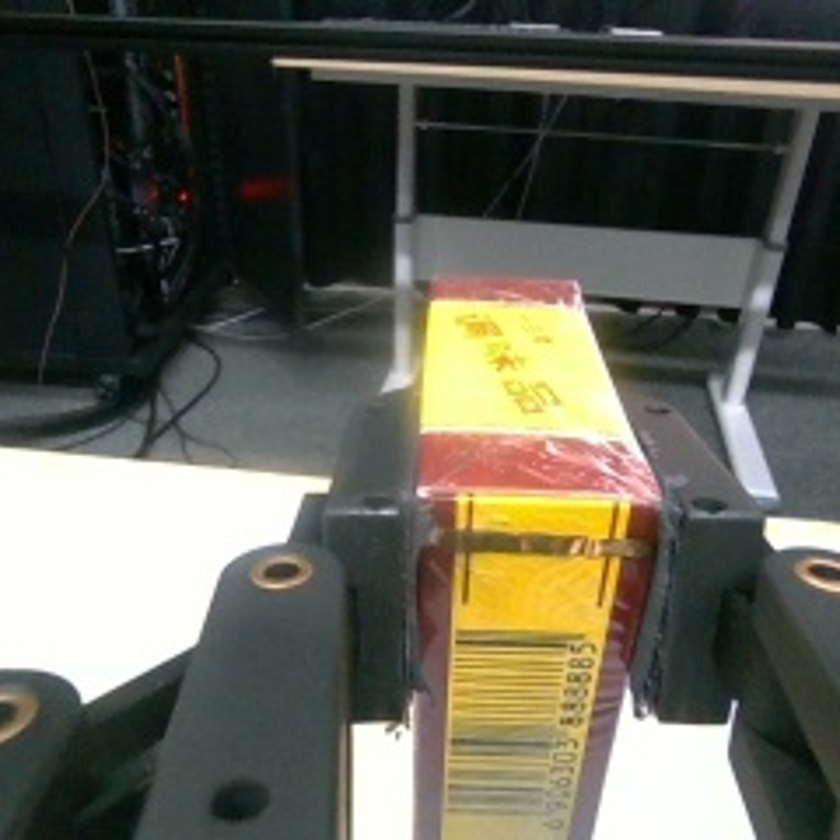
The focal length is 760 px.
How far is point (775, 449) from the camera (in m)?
1.65
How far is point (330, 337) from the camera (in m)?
2.03
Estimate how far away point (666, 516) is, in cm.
7.2
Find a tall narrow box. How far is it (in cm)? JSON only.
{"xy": [540, 491], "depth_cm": 6.6}
